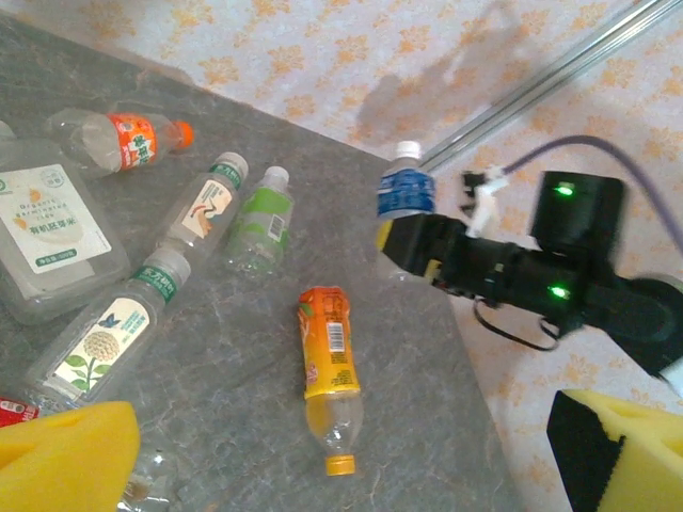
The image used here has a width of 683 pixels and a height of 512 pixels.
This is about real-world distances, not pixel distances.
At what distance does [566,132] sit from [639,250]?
0.234m

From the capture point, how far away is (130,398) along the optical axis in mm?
361

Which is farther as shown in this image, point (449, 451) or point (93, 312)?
point (449, 451)

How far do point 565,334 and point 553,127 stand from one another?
1.733 feet

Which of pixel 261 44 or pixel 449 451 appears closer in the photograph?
pixel 261 44

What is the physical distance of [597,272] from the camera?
332mm

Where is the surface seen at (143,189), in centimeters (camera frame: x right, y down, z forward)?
(-21.0, -7.4, 45.6)

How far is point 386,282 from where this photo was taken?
694 mm

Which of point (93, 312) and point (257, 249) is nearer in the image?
point (93, 312)

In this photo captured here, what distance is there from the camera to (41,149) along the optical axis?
346 mm

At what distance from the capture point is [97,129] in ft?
1.256

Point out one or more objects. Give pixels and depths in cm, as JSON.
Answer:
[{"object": "upright blue-labelled bottle", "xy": [406, 195], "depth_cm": 45.6}]

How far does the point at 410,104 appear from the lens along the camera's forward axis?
74.0 centimetres

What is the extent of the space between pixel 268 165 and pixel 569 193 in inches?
16.15

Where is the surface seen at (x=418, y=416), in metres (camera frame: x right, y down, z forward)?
(0.120, 0.231, 0.606)

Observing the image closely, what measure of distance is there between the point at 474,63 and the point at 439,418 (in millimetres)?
569

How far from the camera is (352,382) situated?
18.15 inches

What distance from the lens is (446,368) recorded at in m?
0.706
